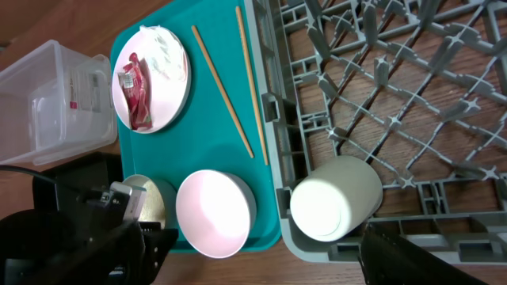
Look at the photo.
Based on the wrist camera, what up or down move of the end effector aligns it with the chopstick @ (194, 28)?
2.6 in up
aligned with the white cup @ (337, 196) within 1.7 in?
no
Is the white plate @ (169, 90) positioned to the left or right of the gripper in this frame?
left
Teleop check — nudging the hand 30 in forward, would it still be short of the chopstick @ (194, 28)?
no
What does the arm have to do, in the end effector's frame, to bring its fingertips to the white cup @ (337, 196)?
2.7 in right, 2.3 in down, 4.0 in forward
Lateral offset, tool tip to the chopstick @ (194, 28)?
3.8 in left
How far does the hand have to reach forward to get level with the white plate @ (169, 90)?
approx. 14.4 in
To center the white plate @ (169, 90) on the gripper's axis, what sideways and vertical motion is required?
5.6 in left, 1.3 in down
